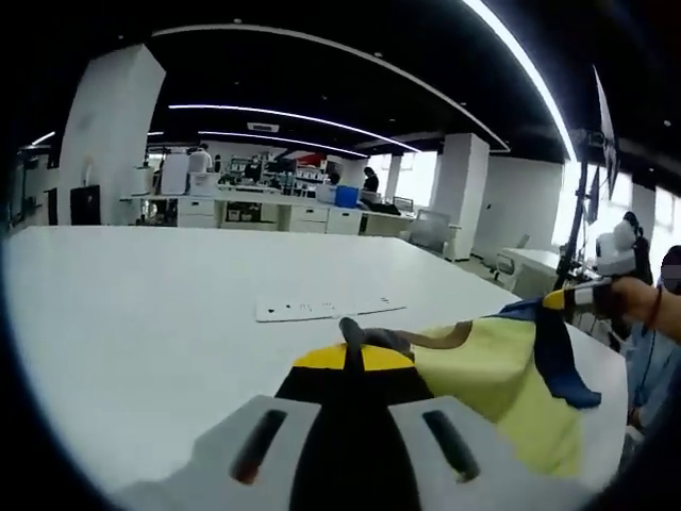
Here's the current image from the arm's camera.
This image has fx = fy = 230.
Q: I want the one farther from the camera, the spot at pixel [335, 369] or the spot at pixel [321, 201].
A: the spot at pixel [321, 201]
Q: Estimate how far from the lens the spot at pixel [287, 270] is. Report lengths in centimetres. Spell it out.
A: fifty-two centimetres
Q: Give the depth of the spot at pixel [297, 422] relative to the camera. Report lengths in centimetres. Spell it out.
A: five centimetres
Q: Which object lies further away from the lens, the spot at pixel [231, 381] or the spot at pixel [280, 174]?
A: the spot at pixel [280, 174]
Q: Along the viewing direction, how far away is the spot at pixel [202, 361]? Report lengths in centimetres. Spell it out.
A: twenty centimetres
